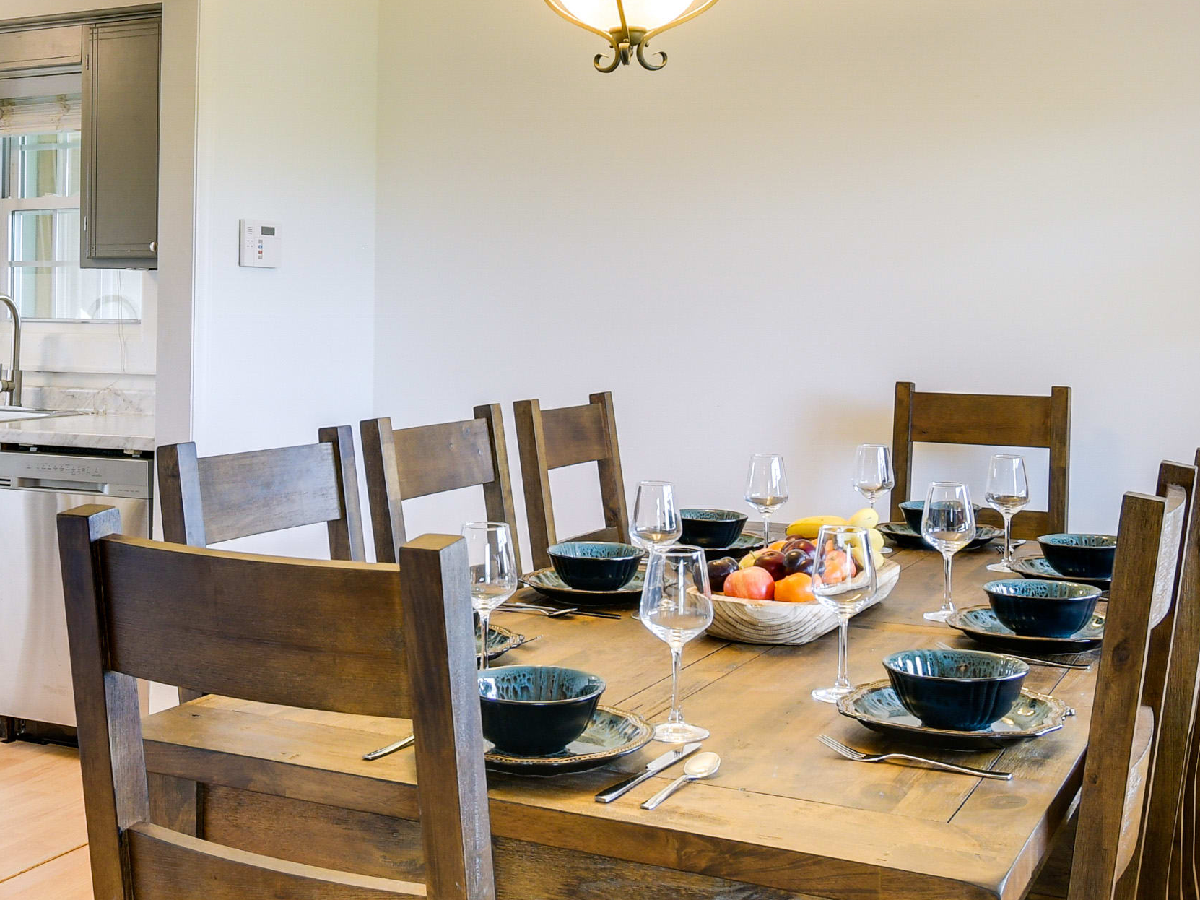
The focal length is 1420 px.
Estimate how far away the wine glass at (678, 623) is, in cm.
143.9
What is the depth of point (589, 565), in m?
2.219
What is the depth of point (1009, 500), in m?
2.479
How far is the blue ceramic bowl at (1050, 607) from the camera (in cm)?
191.6
